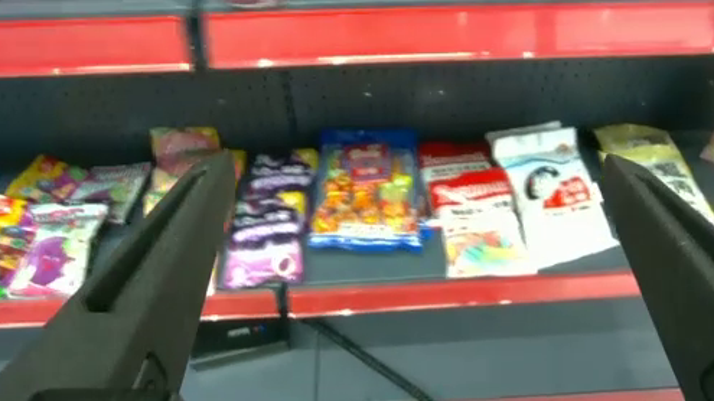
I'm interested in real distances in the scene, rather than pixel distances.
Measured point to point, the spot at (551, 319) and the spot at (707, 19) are 797mm apart.
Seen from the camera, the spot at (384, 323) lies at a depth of 1023mm.
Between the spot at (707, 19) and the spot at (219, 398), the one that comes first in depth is the spot at (707, 19).
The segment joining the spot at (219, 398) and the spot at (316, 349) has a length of 203mm.
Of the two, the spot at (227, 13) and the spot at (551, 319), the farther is the spot at (551, 319).
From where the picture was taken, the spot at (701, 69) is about 738mm away.
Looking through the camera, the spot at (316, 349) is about 987mm away.
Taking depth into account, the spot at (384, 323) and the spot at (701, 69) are 752mm apart.
